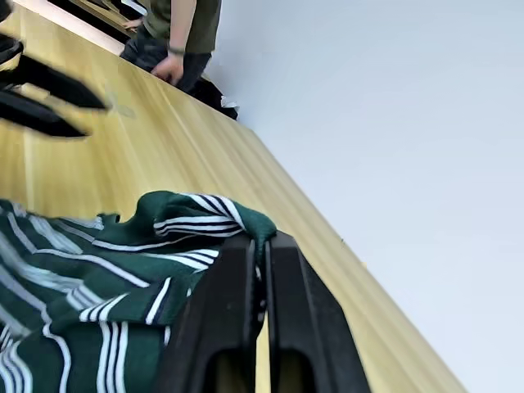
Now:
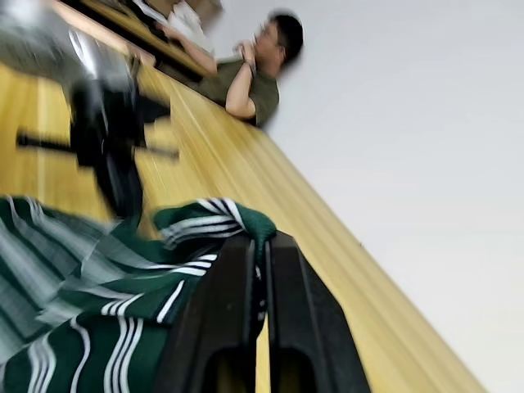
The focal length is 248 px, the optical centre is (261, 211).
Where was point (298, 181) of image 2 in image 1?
[282, 177]
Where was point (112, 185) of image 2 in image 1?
moved
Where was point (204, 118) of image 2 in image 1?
[187, 115]
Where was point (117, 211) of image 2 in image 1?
moved
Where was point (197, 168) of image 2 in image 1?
[181, 167]
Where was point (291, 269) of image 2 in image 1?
on the gripper
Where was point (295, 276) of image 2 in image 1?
on the gripper
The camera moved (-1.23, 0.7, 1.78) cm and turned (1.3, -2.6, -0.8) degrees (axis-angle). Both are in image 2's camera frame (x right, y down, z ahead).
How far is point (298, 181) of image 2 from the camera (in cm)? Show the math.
In image 1: (282, 177)
Lens distortion: small
Without the rotation = (282, 177) rotated by (-1.3, 2.6, 0.8) degrees = (294, 183)
Shift in x = 294 - 298 = -4 px, too small to triangulate
Depth by eye ≈ 92.5 cm
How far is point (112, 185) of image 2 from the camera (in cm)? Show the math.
In image 1: it moved, so can't triangulate
Depth by eye ≈ 21.3 cm
